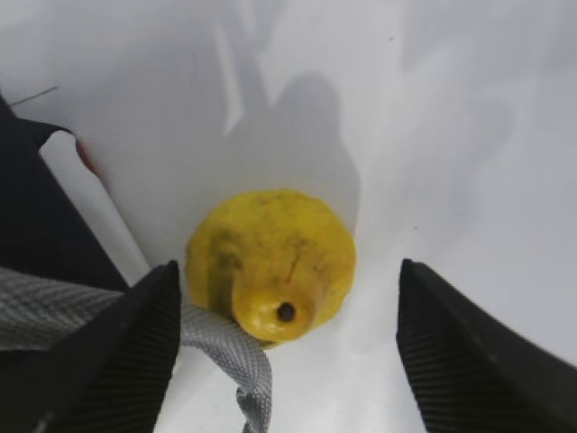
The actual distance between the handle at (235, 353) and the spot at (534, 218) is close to 15.4 cm.
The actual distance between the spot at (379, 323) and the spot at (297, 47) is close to 14.7 cm.
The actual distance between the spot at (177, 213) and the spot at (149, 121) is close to 5.2 cm.
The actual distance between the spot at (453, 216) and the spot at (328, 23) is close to 11.2 cm.
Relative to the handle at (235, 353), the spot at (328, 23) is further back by 7.4 cm.
